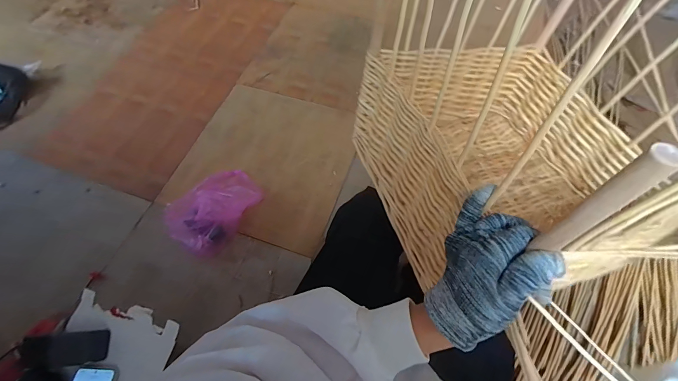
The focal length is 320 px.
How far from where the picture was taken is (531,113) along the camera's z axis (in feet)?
2.030

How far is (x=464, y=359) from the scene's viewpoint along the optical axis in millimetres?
455

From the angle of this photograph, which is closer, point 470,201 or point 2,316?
point 470,201

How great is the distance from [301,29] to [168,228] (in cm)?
117.9

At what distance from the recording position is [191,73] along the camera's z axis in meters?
1.510

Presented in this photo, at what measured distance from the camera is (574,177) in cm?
55.2

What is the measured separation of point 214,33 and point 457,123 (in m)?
1.452

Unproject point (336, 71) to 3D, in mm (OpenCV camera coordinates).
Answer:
(-10, -522, 1420)

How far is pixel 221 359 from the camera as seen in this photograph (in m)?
0.298

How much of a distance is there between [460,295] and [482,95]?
49.3 centimetres

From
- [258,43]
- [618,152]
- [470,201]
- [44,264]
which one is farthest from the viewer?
[258,43]

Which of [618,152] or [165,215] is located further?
[165,215]

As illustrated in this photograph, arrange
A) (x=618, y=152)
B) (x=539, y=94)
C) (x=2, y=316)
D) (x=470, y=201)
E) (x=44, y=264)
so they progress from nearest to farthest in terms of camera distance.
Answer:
(x=470, y=201)
(x=618, y=152)
(x=539, y=94)
(x=2, y=316)
(x=44, y=264)

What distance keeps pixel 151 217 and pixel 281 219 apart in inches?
17.85

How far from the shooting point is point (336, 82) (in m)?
1.403

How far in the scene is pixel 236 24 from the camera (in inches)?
65.63

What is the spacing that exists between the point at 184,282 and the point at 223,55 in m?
1.109

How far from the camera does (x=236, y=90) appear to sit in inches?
53.44

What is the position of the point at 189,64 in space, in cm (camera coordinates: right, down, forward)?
(-71.4, -60.2, 154.1)

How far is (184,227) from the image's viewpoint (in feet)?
3.387

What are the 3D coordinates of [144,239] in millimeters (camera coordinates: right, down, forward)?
(-632, 160, 1052)

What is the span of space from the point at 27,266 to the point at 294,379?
135.9cm

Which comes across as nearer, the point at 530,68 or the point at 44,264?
the point at 530,68
